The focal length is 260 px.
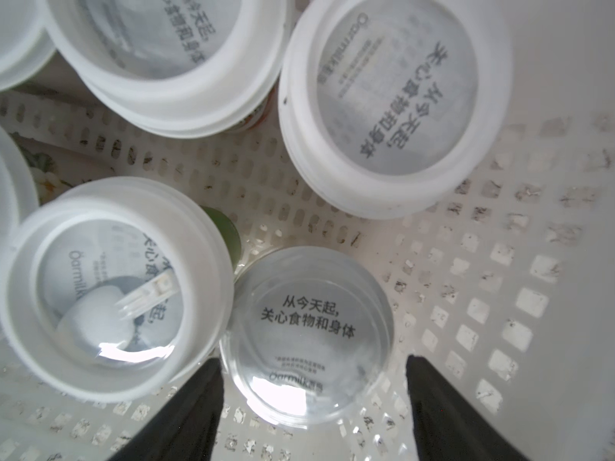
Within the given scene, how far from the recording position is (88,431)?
129 mm

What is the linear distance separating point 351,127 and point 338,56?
1.8 cm

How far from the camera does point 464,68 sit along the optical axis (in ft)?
0.228

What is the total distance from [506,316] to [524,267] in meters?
0.015

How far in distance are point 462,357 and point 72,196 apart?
140 mm

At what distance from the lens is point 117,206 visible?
7.9cm

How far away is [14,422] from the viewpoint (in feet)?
0.405

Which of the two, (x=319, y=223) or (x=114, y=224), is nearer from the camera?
(x=114, y=224)

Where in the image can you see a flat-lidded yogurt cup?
[307,335]

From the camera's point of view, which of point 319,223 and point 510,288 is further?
point 319,223

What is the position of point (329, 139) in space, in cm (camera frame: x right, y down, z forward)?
(0.6, -2.3, 7.1)

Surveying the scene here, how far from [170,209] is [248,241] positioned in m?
0.081

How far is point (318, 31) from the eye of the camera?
67mm

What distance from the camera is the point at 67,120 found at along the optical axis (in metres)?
0.152

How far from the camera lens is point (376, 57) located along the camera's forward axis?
2.79 inches

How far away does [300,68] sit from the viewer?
0.067 m

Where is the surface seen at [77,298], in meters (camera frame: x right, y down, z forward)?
(-0.078, 0.022, 0.088)
